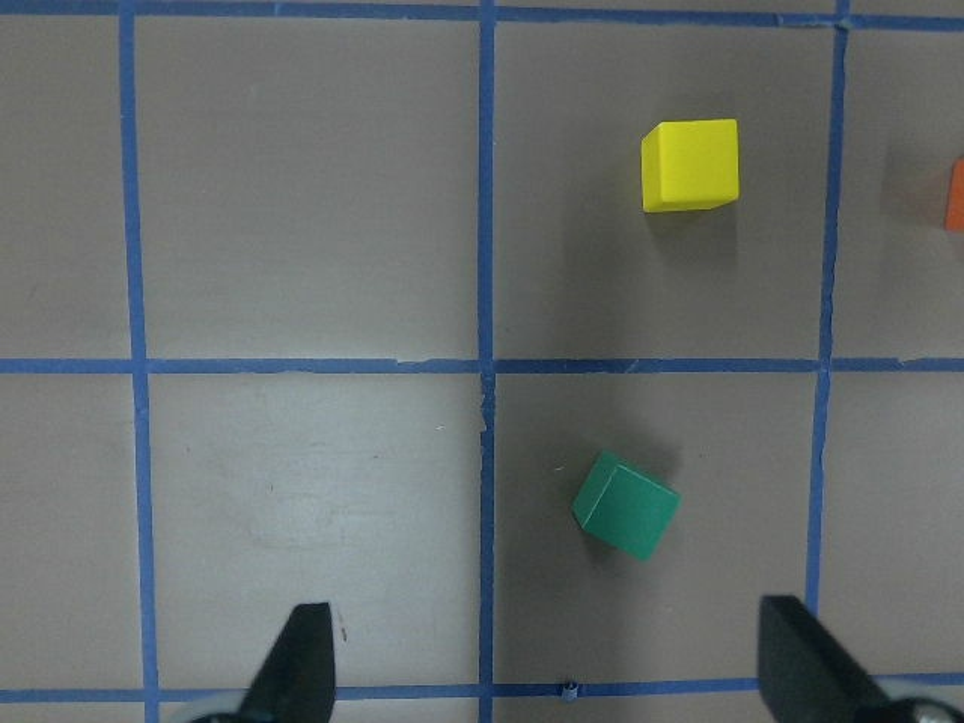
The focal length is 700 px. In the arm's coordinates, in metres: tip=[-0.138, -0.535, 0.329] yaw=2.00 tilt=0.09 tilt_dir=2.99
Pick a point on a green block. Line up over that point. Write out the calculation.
Green block: at (624, 508)
Spot straight below the gripper: (485, 426)
Error right in the picture ≈ 0.088 m
Error up in the picture ≈ -0.049 m
Picture right, in the arm's axes = (cos(yaw), sin(yaw)) = (cos(2.00), sin(2.00)) = (-0.416, 0.909)
Picture up, in the arm's axes = (-sin(yaw), cos(yaw)) = (-0.909, -0.416)
Move = error right · picture right + error up · picture up = 0.088 · (-0.416, 0.909) + (-0.049) · (-0.909, -0.416) = (0.008, 0.100) m
New position = tip + move = (-0.138, -0.535) + (0.008, 0.100) = (-0.130, -0.435) m
Length of the move = √(0.008² + 0.100²) = 0.100 m
Lined up before moving (within 0.02 m)? 0.100 ≥ 0.02, so no
